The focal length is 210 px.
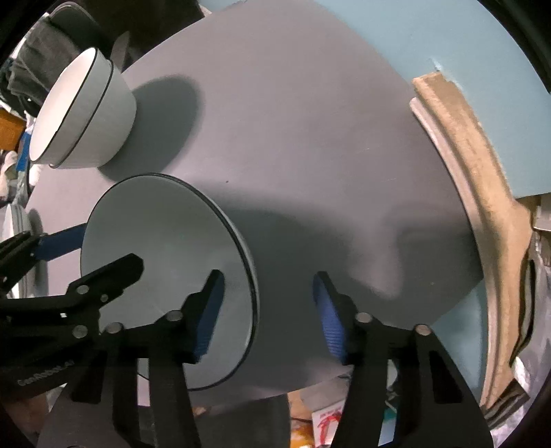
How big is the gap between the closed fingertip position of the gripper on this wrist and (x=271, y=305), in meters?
0.030

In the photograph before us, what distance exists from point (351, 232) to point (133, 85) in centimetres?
28.8

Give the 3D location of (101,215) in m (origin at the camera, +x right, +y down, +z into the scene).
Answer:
(-0.101, -0.005, 0.102)

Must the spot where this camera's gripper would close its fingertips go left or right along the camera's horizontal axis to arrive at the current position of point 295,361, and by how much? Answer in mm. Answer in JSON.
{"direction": "right", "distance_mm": 22}

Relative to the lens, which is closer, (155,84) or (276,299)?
(276,299)

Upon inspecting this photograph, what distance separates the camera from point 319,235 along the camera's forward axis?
0.478ft

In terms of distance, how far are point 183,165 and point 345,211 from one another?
133 millimetres

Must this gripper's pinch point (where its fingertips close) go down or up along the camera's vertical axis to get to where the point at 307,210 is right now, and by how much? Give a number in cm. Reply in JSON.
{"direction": "up", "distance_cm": 4.6}

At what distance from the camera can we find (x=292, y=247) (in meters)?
0.148

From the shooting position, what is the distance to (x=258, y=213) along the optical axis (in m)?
0.153

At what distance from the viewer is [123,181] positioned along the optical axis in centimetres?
9.7

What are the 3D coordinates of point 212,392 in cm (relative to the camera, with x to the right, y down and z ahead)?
(-5.0, 15.9, 15.1)

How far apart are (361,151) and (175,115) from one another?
0.165m

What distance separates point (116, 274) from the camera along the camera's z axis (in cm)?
9.5

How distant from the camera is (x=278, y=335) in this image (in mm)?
146

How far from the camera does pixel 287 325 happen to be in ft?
0.478

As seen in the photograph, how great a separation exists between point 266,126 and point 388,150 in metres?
0.099

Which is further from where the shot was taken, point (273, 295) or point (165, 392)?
point (273, 295)

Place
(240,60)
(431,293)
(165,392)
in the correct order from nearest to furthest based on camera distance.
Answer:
(165,392), (431,293), (240,60)

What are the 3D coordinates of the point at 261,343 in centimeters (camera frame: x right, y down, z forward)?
(-0.3, 9.3, 14.7)

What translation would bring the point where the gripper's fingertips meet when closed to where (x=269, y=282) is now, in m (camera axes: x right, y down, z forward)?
(0.002, 0.005, 0.020)

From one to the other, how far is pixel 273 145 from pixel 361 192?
0.075 meters

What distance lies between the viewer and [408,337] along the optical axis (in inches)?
2.47

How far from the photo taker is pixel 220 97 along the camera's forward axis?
6.38 inches

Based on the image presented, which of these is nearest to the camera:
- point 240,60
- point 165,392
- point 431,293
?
point 165,392

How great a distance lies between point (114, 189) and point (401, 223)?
19.3cm
